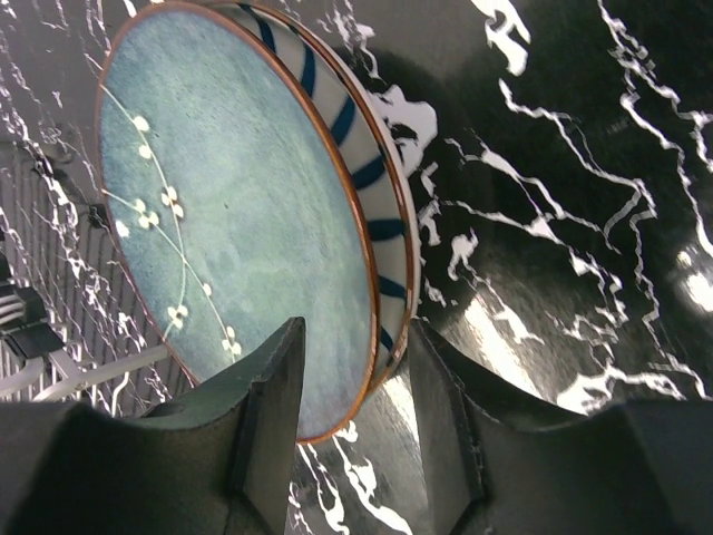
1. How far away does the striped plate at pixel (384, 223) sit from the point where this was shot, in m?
0.152 m.
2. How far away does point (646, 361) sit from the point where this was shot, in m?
0.162 m.
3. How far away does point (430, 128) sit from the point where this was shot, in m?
0.189 m.
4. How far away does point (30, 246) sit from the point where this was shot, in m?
0.462 m.
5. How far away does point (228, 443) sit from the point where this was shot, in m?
0.065 m.
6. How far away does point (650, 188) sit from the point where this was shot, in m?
0.150 m.
